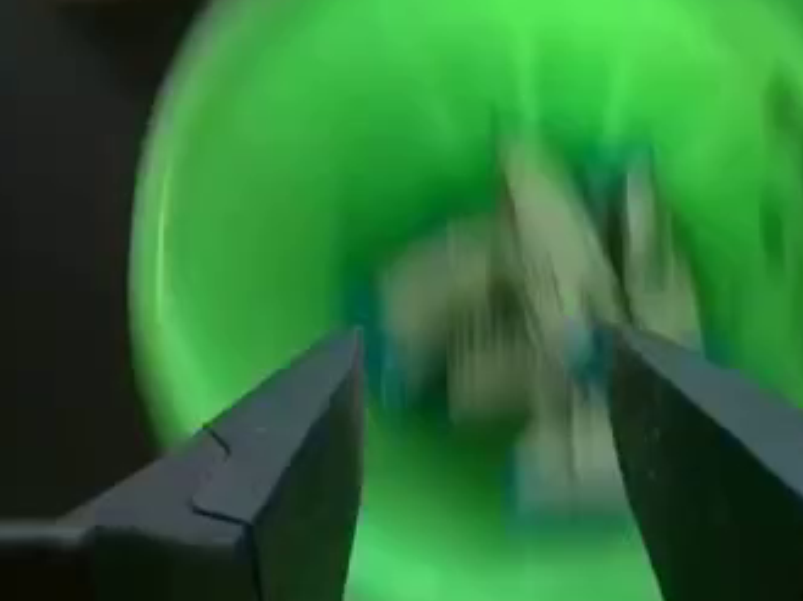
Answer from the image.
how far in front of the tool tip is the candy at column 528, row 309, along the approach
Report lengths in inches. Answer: Roughly 4.9 in ahead of the tips.
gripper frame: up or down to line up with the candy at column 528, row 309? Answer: You'd move down.
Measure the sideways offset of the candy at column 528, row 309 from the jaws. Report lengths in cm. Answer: Should be 2.1 cm to the right.
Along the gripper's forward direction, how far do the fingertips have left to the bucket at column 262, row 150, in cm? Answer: 9.6 cm along the approach axis.
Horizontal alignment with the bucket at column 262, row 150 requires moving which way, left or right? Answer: left
